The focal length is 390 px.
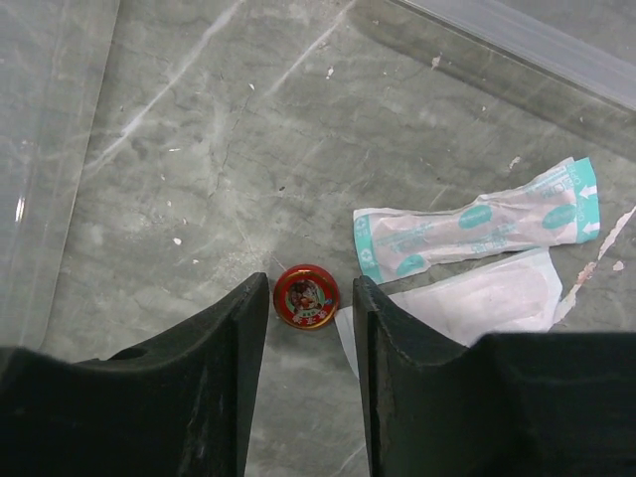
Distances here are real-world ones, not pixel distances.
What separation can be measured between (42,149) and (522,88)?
18.6 centimetres

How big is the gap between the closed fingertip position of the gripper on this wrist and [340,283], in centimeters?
1.3

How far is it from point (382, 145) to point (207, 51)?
7.4 cm

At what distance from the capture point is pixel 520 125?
14.2 centimetres

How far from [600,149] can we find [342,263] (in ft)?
0.344

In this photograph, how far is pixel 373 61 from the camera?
0.141 meters

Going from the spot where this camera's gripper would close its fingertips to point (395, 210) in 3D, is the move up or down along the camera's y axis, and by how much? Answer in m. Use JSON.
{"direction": "up", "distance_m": 0.027}

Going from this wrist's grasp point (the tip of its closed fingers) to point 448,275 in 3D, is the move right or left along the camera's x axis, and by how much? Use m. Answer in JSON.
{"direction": "right", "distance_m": 0.051}

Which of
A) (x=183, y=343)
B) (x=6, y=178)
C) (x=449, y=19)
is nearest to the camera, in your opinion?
(x=183, y=343)

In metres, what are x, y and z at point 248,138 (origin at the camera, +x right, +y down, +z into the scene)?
(-0.029, -0.037, 0.149)

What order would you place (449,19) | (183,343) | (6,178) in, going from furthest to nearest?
1. (6,178)
2. (449,19)
3. (183,343)

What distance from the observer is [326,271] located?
0.516ft

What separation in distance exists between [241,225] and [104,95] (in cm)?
7.2

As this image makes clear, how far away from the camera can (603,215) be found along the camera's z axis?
147 millimetres

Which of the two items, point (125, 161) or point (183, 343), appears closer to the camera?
point (183, 343)

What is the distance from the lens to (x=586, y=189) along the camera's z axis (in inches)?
5.30

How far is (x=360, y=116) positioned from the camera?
0.476 ft

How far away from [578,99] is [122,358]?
0.162 meters

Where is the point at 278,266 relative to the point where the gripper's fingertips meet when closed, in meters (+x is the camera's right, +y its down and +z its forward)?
(-0.016, -0.004, 0.009)

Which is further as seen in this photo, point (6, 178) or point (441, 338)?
point (6, 178)

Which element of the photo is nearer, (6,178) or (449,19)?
(449,19)

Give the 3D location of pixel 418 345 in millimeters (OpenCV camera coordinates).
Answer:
(19, 22, 79)

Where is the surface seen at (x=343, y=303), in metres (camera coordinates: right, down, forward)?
(0.007, 0.028, 0.159)

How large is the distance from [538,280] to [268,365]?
0.114 metres

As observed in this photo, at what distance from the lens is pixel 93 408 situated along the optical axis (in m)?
0.045

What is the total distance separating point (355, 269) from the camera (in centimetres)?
15.7

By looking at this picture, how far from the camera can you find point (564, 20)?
135 millimetres
